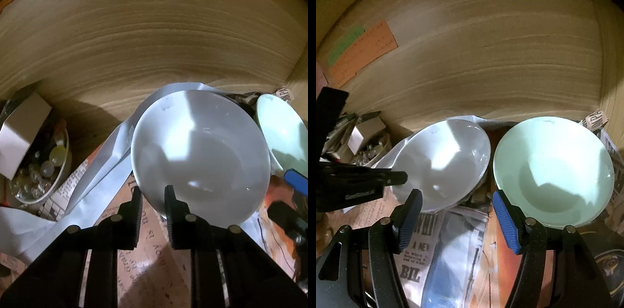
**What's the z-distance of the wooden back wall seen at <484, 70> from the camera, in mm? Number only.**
188

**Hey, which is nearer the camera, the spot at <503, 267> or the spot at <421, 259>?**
spot at <503, 267>

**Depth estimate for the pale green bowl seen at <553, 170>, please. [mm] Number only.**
177

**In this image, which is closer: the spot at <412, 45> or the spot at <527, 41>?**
spot at <527, 41>

